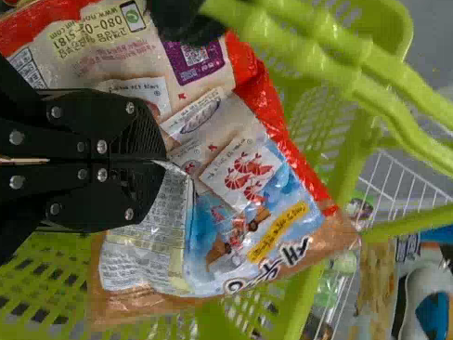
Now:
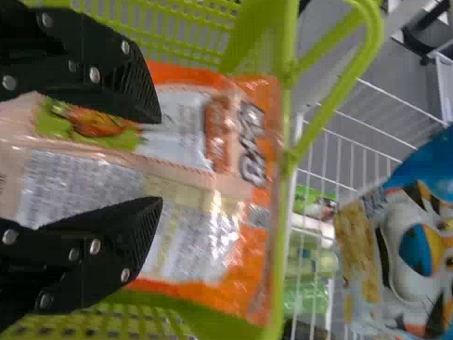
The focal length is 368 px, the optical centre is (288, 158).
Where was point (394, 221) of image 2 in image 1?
[422, 280]
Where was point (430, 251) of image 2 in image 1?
[448, 325]
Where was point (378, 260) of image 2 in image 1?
[393, 309]
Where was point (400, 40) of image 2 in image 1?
out of view
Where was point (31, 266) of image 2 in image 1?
on the gripper
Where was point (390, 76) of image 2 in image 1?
out of view
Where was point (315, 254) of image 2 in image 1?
[336, 252]
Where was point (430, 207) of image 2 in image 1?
out of view
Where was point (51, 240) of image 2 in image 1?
on the gripper
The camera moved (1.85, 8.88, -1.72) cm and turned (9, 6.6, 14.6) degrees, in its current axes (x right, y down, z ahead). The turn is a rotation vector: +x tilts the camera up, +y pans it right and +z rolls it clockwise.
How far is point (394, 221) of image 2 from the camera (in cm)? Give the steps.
Same point in image 1: (422, 280)
Lens distortion: small
Without the rotation = (422, 280) rotated by (-9, -6.6, -14.6) degrees = (416, 307)
Disparity in y = 307 - 221 = 86 px
Pixels from centre = 307 - 158 = 149 px
Depth = (focal length × move down - pixels from centre × move ahead) / disparity = (368 × 8.88 - 149 × (-1.72)) / 86 = (3267.84 - (-256.28)) / 86 = 3524.12 / 86 = 41.0 cm
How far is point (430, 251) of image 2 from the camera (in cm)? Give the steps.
Same point in image 1: (448, 325)
Lens distortion: small
Without the rotation = (448, 325) rotated by (-9, -6.6, -14.6) degrees = (455, 346)
Disparity in y = 346 - 251 = 95 px
Pixels from centre = 346 - 158 = 188 px
Depth = (focal length × move down - pixels from centre × move ahead) / disparity = (368 × 8.88 - 188 × (-1.72)) / 95 = (3267.84 - (-323.36)) / 95 = 3591.2 / 95 = 37.8 cm
